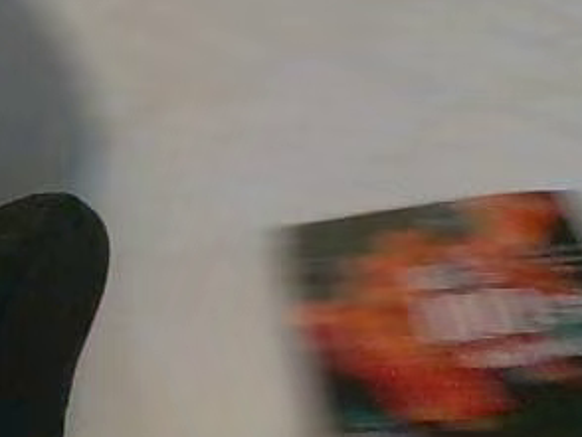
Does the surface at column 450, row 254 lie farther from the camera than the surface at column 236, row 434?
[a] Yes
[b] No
a
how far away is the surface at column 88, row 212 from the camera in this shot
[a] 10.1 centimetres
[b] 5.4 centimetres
a
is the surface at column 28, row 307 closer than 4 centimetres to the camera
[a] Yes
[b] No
b
